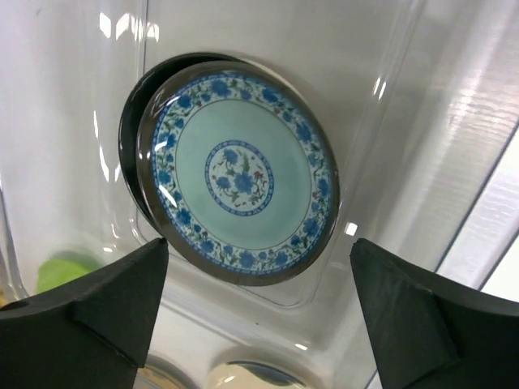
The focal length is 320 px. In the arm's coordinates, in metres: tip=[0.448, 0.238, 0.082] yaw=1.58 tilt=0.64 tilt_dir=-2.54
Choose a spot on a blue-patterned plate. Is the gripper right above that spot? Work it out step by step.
Blue-patterned plate: at (237, 170)
Spot straight below the gripper: (300, 199)
Error right in the image ≈ -0.047 m
Error up in the image ≈ 0.014 m
Image right, in the arm's axes = (cos(yaw), sin(yaw)) = (cos(1.58), sin(1.58)) = (-0.009, 1.000)
Image up, in the arm's axes = (-sin(yaw), cos(yaw)) = (-1.000, -0.009)
Move = error right × image right + error up × image up = -0.047 × (-0.009, 1.000) + 0.014 × (-1.000, -0.009) = (-0.014, -0.047) m
New position = tip + move = (0.448, 0.238) + (-0.014, -0.047) = (0.434, 0.191) m
Length of the move = √((-0.014)² + (-0.047)²) = 0.049 m
Lined up (within 0.02 m)? 0.049 ≥ 0.02, so no
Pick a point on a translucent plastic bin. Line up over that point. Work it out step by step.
Translucent plastic bin: at (408, 88)
Spot straight below the gripper: (300, 199)
Error right in the image ≈ 0.057 m
Error up in the image ≈ 0.068 m
Image right, in the arm's axes = (cos(yaw), sin(yaw)) = (cos(1.58), sin(1.58)) = (-0.009, 1.000)
Image up, in the arm's axes = (-sin(yaw), cos(yaw)) = (-1.000, -0.009)
Move = error right × image right + error up × image up = 0.057 × (-0.009, 1.000) + 0.068 × (-1.000, -0.009) = (-0.069, 0.056) m
New position = tip + move = (0.448, 0.238) + (-0.069, 0.056) = (0.379, 0.294) m
Length of the move = √((-0.069)² + 0.056²) = 0.089 m
Lined up already (within 0.02 m)? 0.089 ≥ 0.02, so no
